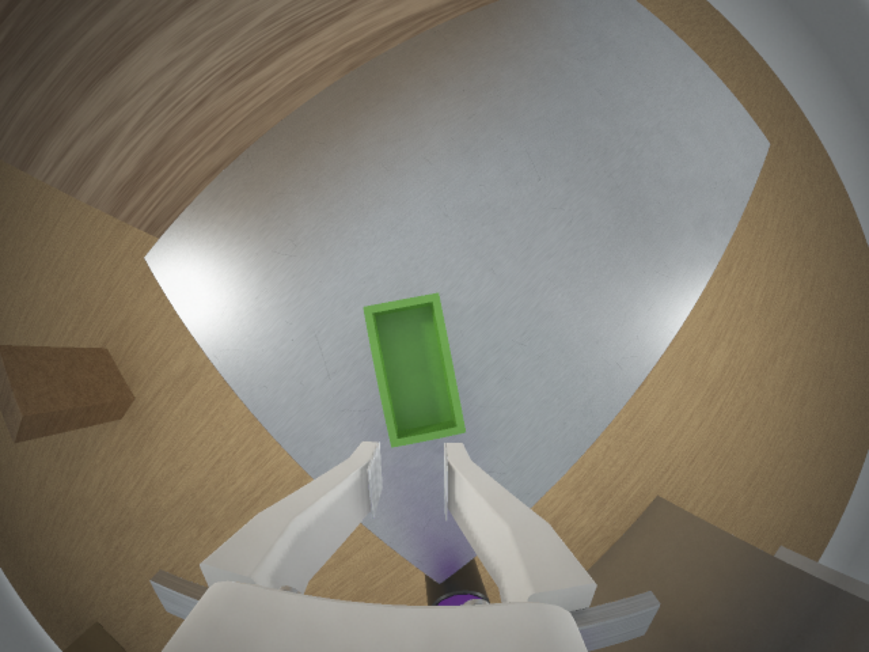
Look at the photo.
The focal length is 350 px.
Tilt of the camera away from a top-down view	6 deg
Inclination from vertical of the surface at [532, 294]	90 deg
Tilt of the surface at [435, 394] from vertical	90 deg
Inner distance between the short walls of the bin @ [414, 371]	14 centimetres
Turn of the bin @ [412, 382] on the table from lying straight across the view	79 deg
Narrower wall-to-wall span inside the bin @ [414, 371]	7 centimetres
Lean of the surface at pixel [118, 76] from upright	0 deg
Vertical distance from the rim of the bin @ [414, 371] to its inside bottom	4 centimetres
